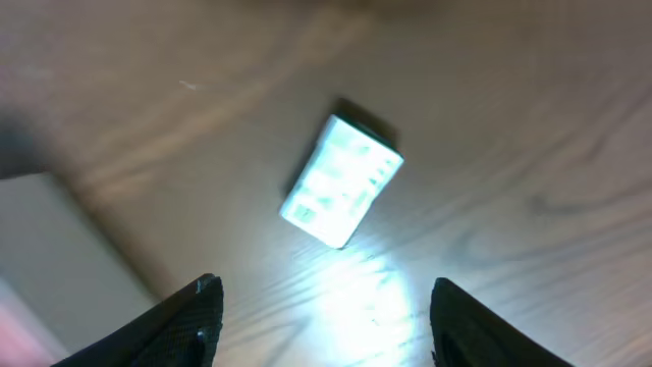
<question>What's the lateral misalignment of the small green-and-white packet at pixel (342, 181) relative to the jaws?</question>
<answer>1.4 cm to the right</answer>
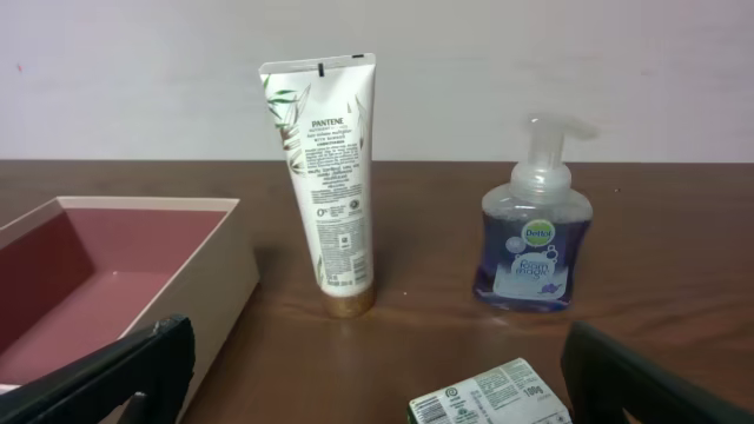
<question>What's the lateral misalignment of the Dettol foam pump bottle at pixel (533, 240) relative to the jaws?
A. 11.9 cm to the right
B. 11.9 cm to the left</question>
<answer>A. 11.9 cm to the right</answer>
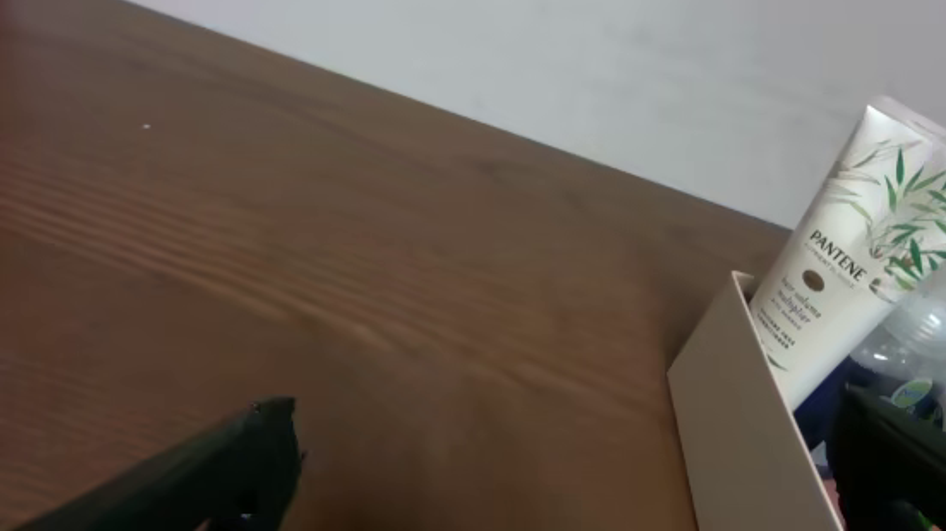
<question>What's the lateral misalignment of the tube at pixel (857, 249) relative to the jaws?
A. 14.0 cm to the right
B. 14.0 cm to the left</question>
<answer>A. 14.0 cm to the right</answer>
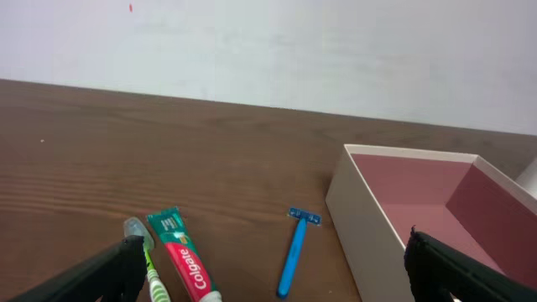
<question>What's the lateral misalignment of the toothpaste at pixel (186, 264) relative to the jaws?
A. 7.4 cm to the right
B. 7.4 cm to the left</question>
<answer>B. 7.4 cm to the left</answer>
